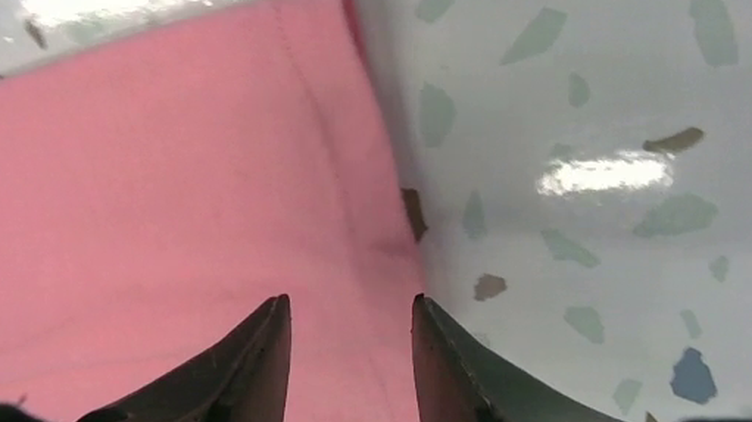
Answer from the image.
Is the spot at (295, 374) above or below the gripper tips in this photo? below
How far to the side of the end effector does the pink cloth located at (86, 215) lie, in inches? left 3.6 in
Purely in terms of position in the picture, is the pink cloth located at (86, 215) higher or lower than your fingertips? higher
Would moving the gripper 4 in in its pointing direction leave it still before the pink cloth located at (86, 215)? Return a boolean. false
